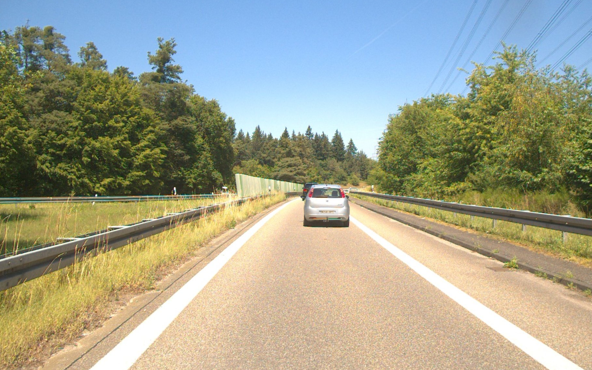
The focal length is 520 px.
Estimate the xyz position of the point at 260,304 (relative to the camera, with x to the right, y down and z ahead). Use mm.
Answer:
(-466, 1487, 6895)

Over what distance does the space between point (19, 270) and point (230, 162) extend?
233 feet

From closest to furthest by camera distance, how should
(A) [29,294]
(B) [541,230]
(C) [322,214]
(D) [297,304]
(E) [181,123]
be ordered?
(A) [29,294] → (D) [297,304] → (B) [541,230] → (C) [322,214] → (E) [181,123]

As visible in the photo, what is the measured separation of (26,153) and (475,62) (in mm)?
45855

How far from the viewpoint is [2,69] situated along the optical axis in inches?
464

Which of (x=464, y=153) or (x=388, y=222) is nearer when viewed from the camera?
(x=388, y=222)

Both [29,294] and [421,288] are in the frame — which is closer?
[29,294]

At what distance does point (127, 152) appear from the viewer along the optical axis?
208 feet

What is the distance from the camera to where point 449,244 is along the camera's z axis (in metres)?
13.6

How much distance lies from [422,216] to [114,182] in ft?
156

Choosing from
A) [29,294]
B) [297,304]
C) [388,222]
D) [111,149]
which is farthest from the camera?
[111,149]

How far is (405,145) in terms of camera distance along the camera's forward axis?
5266cm

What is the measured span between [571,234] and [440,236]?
5162 mm

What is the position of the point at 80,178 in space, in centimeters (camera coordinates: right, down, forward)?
(-2531, -77, 6199)

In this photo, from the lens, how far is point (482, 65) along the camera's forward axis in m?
35.1

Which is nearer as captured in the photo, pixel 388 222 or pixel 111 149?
pixel 388 222

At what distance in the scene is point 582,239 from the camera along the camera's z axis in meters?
10.1

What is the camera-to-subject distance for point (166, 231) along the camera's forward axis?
11.4 meters

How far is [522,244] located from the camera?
38.8 feet

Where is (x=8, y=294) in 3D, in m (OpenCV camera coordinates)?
(-2.99, 1.08, 5.53)

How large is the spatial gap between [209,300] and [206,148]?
221 feet

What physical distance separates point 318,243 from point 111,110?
5409 centimetres

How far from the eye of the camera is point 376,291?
766 centimetres
